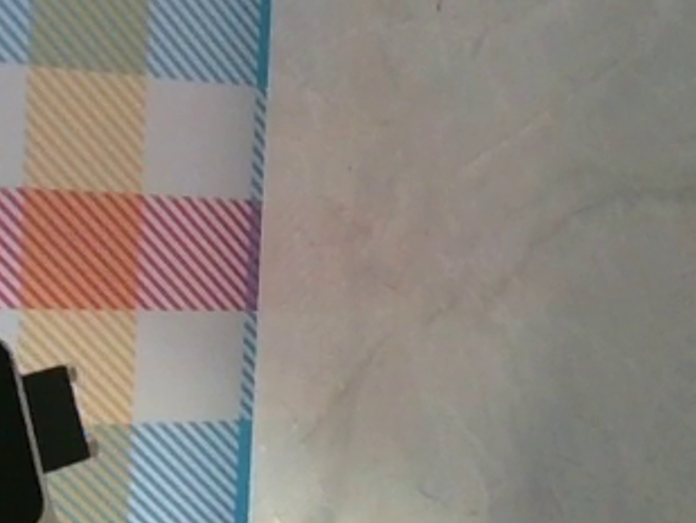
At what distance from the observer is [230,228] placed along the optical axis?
2.230 ft

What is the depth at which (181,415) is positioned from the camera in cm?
67.2

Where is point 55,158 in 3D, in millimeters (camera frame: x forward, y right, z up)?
(619, -211, 74)

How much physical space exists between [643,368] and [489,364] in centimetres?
8.5

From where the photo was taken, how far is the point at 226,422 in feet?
2.26

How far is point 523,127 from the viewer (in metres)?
0.37

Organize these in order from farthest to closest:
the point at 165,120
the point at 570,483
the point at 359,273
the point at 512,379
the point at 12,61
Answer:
the point at 165,120 → the point at 12,61 → the point at 359,273 → the point at 512,379 → the point at 570,483

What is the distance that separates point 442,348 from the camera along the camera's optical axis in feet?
1.37

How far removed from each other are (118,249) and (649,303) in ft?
1.42

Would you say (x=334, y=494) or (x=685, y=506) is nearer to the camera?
(x=685, y=506)

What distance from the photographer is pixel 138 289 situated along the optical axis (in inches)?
25.65

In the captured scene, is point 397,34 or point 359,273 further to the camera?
point 359,273

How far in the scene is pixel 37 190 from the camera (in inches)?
24.19

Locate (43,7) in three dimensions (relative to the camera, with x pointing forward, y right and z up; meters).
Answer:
(0.609, -0.216, 0.181)

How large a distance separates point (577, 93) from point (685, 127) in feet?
0.18

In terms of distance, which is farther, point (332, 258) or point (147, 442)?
point (147, 442)

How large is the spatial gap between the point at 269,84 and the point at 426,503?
0.32m

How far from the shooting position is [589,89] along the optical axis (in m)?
0.34

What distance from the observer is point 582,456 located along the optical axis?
332 millimetres

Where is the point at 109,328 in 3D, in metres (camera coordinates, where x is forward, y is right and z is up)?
(0.644, -0.178, -0.050)

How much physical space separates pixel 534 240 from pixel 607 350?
5.7 cm

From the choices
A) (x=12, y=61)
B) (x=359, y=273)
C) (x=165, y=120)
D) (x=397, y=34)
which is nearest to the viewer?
(x=397, y=34)
